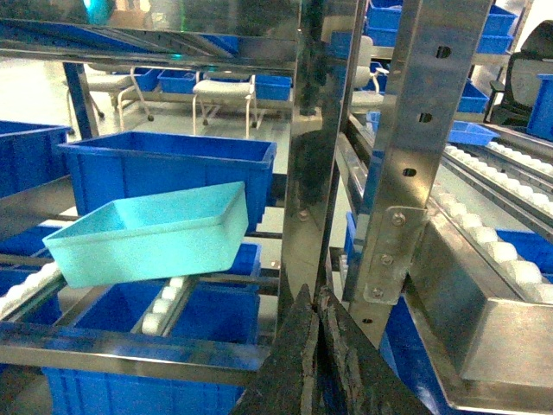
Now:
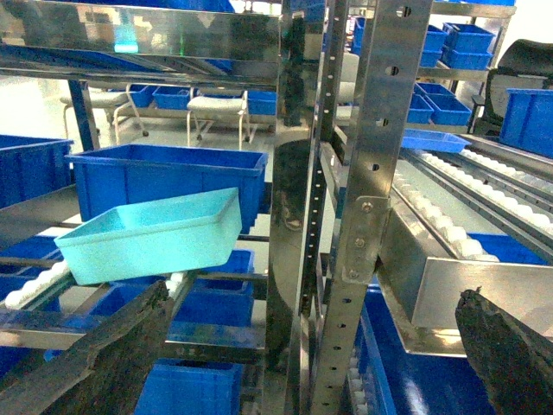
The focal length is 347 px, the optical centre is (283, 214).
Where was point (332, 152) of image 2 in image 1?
[347, 144]
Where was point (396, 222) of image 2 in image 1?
[433, 238]
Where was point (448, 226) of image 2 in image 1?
[493, 241]
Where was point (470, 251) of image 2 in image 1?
[526, 277]
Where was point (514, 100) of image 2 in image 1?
[545, 87]
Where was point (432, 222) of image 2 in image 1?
[472, 235]
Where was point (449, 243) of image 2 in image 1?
[497, 264]
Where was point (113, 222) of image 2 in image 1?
[109, 219]
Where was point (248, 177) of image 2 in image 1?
[255, 170]
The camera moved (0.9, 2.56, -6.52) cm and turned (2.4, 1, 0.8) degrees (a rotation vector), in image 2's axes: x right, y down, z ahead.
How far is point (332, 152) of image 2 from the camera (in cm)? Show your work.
Same point in image 1: (347, 144)
Lens distortion: small
Without the rotation = (347, 144) rotated by (-2.4, -1, -0.8) degrees = (339, 158)
Disparity in x = 339 − 332 = 7 px, too small to triangulate
Estimated depth ≈ 87.1 cm
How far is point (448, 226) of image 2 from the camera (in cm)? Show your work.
Same point in image 1: (493, 241)
Lens distortion: small
Without the rotation = (493, 241) rotated by (-2.4, -1, -0.8) degrees = (486, 252)
Disparity in x = 486 − 448 = 38 px
Pixels from centre = 486 − 283 = 203 px
Depth = (focal length × move right − pixels from centre × move ahead) ÷ disparity = (347 × 0.9 − 203 × (-6.52)) ÷ 38 = (312.3 − (-1323.56)) ÷ 38 = 1635.86 ÷ 38 = 43.0 cm
